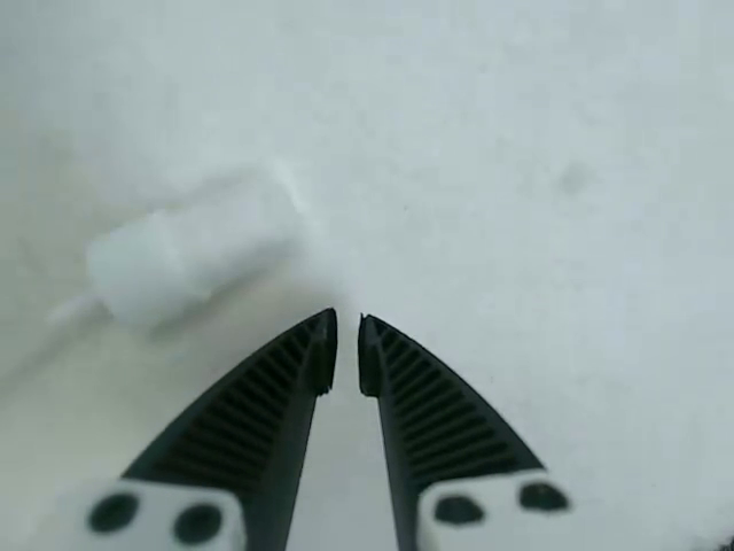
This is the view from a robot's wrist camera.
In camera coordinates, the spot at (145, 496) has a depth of 3 in.
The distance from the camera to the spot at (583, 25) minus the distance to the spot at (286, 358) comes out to 1 in.
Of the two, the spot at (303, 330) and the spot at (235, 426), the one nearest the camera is the spot at (235, 426).
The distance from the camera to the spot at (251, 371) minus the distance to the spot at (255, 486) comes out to 1 in.
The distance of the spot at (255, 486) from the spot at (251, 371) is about 1 in.
